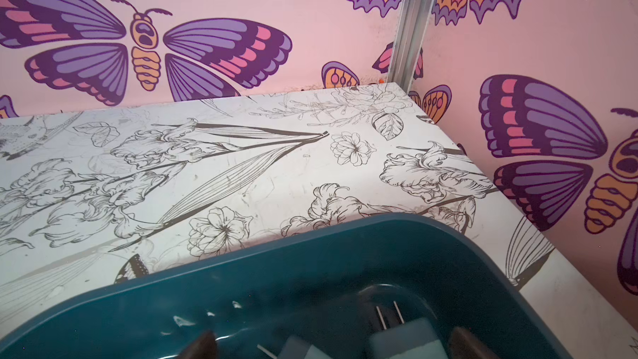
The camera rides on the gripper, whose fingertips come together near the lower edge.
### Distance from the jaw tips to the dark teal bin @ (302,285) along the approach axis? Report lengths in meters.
0.060 m.

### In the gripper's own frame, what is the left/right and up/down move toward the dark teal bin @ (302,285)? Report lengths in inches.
Go 0.9 in left and 1.1 in down.

